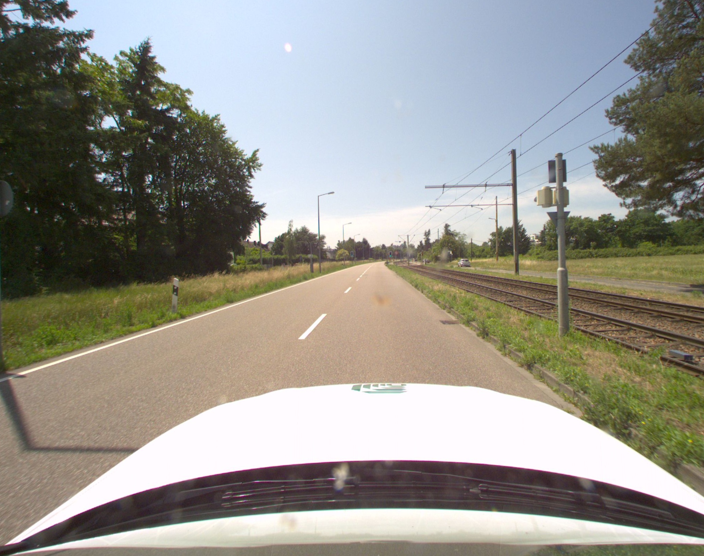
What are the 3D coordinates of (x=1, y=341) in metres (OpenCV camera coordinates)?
(-5.60, 0.98, 5.90)

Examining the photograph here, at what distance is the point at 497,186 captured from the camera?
26.5 metres

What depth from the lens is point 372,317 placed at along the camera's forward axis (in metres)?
8.95

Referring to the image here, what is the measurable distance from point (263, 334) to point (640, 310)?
1121 cm

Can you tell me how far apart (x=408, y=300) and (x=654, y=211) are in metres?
16.0

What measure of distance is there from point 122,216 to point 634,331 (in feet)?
109

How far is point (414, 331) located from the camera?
7.16 meters

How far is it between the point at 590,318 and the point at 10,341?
533 inches

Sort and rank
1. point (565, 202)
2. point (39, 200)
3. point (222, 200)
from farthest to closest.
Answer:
point (222, 200)
point (39, 200)
point (565, 202)

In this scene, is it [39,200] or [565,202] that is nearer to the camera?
[565,202]

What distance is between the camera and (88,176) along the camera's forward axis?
17.7 meters

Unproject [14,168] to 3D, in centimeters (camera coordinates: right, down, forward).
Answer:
(-1552, -501, 1637)

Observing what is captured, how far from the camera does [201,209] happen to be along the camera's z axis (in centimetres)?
3206

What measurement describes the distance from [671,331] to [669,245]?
80.3 metres

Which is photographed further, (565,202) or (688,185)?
(688,185)

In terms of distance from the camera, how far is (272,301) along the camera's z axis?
1324cm

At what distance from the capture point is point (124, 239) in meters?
27.3

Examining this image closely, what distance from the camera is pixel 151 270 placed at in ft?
95.8

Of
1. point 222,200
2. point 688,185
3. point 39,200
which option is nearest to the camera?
point 688,185

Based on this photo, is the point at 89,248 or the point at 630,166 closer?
the point at 630,166

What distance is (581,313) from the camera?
396 inches

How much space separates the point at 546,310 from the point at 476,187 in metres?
17.7

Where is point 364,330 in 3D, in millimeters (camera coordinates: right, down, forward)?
(285, 1108, 7406)
